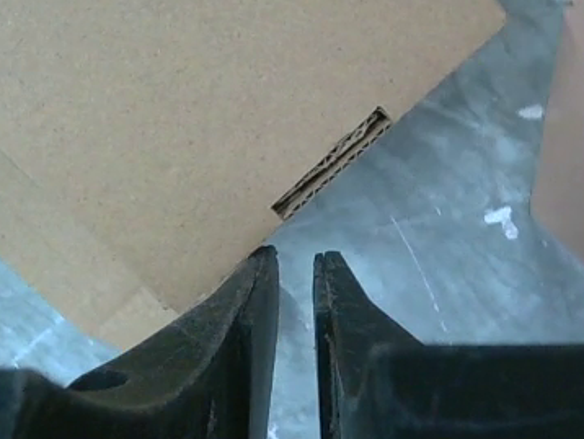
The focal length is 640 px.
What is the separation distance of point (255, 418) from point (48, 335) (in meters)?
0.11

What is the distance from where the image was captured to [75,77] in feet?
0.40

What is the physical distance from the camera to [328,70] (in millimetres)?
123

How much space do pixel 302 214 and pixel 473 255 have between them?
5.3 centimetres

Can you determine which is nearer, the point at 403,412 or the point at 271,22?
the point at 403,412

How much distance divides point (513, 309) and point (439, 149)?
5.7 centimetres

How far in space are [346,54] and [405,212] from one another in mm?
77

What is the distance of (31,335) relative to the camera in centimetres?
20.3

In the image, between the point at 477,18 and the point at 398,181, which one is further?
the point at 398,181

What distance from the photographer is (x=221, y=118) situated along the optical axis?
0.409 feet

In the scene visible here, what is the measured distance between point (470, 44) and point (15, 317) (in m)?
0.16

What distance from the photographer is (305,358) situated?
0.20 m

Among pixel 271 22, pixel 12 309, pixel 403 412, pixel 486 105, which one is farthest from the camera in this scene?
pixel 12 309

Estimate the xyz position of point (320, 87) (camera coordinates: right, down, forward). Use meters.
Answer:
(0.006, -0.026, 0.124)

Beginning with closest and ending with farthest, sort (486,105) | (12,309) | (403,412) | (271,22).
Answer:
1. (403,412)
2. (271,22)
3. (486,105)
4. (12,309)

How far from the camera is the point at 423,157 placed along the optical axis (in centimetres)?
18.3

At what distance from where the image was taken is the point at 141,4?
0.388 feet

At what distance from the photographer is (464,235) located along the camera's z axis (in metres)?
0.19

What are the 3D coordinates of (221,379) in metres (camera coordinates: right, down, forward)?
(-0.009, 0.020, 0.083)

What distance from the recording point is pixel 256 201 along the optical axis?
130mm

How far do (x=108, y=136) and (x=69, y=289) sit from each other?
0.220ft

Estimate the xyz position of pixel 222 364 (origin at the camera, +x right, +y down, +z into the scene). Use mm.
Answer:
(-9, 19, 88)

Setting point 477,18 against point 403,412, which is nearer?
point 403,412
